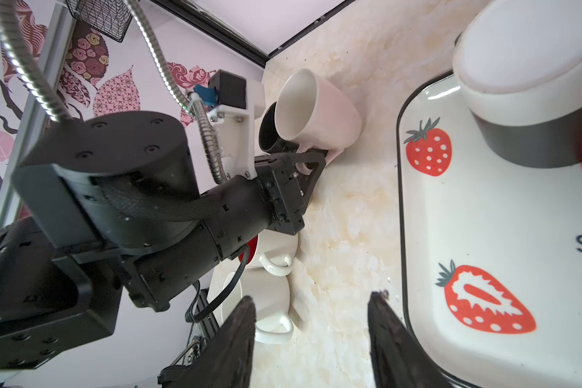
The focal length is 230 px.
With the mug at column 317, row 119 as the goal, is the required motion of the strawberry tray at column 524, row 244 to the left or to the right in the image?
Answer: Left.
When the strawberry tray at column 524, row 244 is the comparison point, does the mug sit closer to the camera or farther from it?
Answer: Farther.
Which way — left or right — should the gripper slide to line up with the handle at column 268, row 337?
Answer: Left.
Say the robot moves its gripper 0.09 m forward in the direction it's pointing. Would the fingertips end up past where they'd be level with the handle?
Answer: No.
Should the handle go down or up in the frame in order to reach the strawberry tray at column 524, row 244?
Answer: Up.
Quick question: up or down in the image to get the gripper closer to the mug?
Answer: Up.
